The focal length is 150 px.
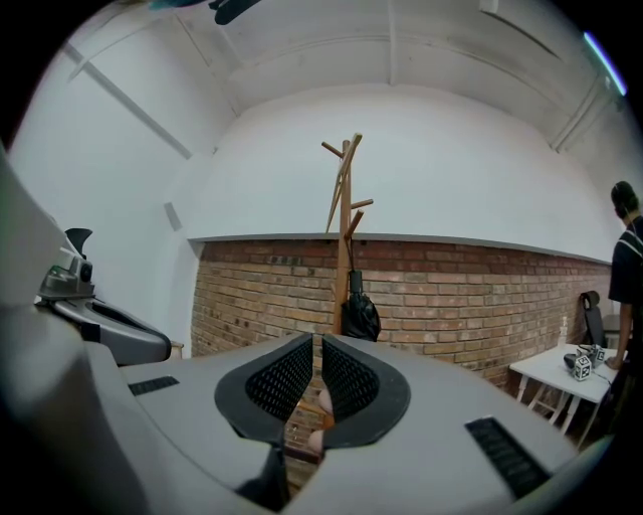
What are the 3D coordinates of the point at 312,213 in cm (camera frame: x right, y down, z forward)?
(-4.1, -20.9, 71.9)

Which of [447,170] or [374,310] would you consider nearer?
[374,310]

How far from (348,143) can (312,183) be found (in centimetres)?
29.9

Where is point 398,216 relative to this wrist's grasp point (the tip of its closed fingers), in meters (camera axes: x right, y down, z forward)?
(0.352, -0.233, 0.520)

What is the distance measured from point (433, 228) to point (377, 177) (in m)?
0.371

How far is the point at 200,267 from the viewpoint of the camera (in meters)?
1.016

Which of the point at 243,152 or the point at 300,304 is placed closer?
the point at 300,304

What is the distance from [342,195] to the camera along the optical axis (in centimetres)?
45.5

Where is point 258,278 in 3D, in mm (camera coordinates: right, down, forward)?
(-376, 128, 867)

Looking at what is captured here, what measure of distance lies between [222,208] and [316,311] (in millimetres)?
884

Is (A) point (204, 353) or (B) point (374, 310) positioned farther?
(A) point (204, 353)

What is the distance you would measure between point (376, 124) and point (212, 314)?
1.726m

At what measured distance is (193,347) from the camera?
853mm

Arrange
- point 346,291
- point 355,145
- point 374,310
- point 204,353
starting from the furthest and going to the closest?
point 204,353, point 346,291, point 374,310, point 355,145

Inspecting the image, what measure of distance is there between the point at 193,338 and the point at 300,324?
92.2 centimetres

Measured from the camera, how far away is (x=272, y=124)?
103.7cm

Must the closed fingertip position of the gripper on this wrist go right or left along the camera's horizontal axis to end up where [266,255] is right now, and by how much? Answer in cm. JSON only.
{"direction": "left", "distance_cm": 32.6}

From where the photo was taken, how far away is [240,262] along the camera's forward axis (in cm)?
92.9

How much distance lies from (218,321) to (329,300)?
763 mm

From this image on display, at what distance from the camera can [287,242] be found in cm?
88.1

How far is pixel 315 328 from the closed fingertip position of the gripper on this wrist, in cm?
68.8

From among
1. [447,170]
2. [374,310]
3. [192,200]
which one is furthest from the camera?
[192,200]

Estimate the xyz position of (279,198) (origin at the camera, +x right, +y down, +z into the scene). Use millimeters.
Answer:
(-228, -319, 786)

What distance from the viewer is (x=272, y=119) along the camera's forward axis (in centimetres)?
107.0

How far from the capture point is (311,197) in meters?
0.742

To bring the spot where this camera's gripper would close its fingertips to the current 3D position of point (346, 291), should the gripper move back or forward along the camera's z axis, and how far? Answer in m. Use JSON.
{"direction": "forward", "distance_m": 0.275}

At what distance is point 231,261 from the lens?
94.8 cm
